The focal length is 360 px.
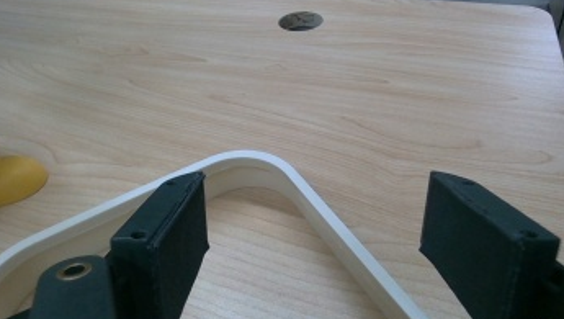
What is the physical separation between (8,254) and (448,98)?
0.979 feet

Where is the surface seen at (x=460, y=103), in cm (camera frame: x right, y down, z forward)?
(13.8, -4.3, 27.3)

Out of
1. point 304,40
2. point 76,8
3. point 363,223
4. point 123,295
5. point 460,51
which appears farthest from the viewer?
point 76,8

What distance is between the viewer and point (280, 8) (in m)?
0.43

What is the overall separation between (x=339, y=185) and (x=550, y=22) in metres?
0.30

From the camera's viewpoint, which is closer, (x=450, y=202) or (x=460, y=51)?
(x=450, y=202)

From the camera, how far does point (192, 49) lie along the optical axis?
14.75 inches

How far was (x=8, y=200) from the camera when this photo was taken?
237 mm

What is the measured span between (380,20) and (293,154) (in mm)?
220

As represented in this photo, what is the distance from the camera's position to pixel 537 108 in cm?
26.1

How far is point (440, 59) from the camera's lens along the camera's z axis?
320 millimetres

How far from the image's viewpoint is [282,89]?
0.31 metres

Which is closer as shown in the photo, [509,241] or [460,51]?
[509,241]

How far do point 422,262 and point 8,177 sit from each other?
262 mm

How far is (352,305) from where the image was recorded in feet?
0.56

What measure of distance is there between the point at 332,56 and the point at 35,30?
0.38 meters

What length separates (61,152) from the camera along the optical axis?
27.5 centimetres

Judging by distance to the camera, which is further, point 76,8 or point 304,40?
point 76,8

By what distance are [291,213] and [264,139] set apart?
0.07m

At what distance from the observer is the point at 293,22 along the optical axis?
1.311 feet

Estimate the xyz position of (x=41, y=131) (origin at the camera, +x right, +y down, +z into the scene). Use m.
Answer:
(-0.200, -0.023, 0.296)

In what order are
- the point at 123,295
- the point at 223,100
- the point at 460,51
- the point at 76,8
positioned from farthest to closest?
the point at 76,8, the point at 460,51, the point at 223,100, the point at 123,295

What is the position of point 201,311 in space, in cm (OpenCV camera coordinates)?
(-4.0, 7.6, 17.5)
